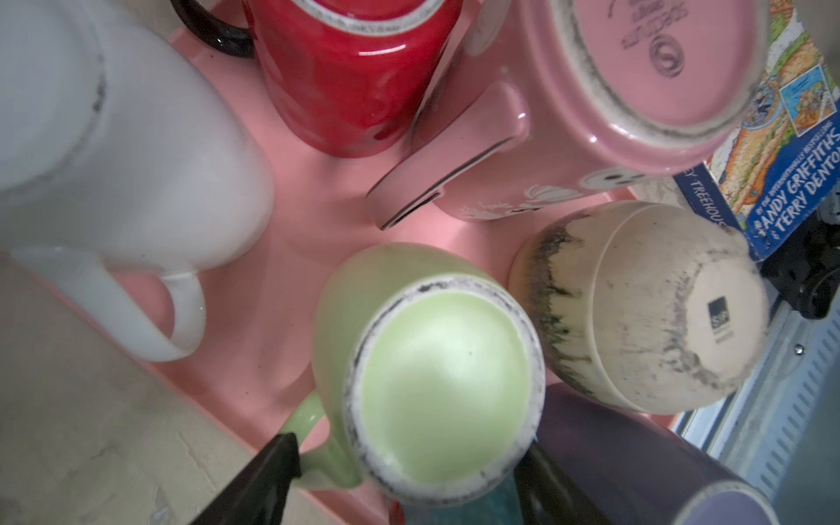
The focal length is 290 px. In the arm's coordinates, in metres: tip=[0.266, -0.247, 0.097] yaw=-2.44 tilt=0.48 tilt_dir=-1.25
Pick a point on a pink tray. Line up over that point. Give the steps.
Pink tray: pixel (246, 378)
Where the gripper would land: (400, 423)
Error right in the picture ~ -0.069 m
Error up in the picture ~ -0.014 m (measured in the arm's xy plane; from this camera angle, the point appears above the landing spot)
Picture right, in the arm's axes = (cos(yaw), sin(yaw)) = (cos(-2.44), sin(-2.44)) = (-0.764, -0.645)
Picture up, in the arm's axes = (-sin(yaw), cos(yaw)) = (0.645, -0.764)
Move = error right * picture right + error up * picture up = -0.069 * (-0.764, -0.645) + (-0.014) * (0.645, -0.764) = (0.044, 0.055) m
Goal = tip + move = (0.266, -0.247) + (0.044, 0.055) = (0.310, -0.192) m
Distance to move = sqrt(0.044**2 + 0.055**2) = 0.070 m
Lined up to begin with (within 0.02 m)? 0.070 >= 0.02, so no
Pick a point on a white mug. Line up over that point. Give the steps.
White mug: pixel (135, 176)
Where the gripper would land: (400, 423)
Error right in the picture ~ -0.068 m
Error up in the picture ~ 0.069 m
Picture right, in the arm's axes = (cos(yaw), sin(yaw)) = (cos(-2.44), sin(-2.44)) = (-0.764, -0.645)
Picture up, in the arm's axes = (-sin(yaw), cos(yaw)) = (0.645, -0.764)
Move = error right * picture right + error up * picture up = -0.068 * (-0.764, -0.645) + 0.069 * (0.645, -0.764) = (0.096, -0.009) m
Goal = tip + move = (0.266, -0.247) + (0.096, -0.009) = (0.362, -0.256) m
Distance to move = sqrt(0.096**2 + (-0.009)**2) = 0.096 m
Lined up to begin with (within 0.02 m)? 0.096 >= 0.02, so no
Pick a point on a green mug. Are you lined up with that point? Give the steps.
Green mug: pixel (430, 392)
Where the gripper would land: (400, 423)
Error right in the picture ~ 0.004 m
Error up in the picture ~ 0.017 m
Picture right, in the arm's axes = (cos(yaw), sin(yaw)) = (cos(-2.44), sin(-2.44)) = (-0.764, -0.645)
Picture up, in the arm's axes = (-sin(yaw), cos(yaw)) = (0.645, -0.764)
Move = error right * picture right + error up * picture up = 0.004 * (-0.764, -0.645) + 0.017 * (0.645, -0.764) = (0.008, -0.016) m
Goal = tip + move = (0.266, -0.247) + (0.008, -0.016) = (0.274, -0.263) m
Distance to move = sqrt(0.008**2 + (-0.016)**2) = 0.018 m
Lined up (within 0.02 m)? 0.018 < 0.02, so yes
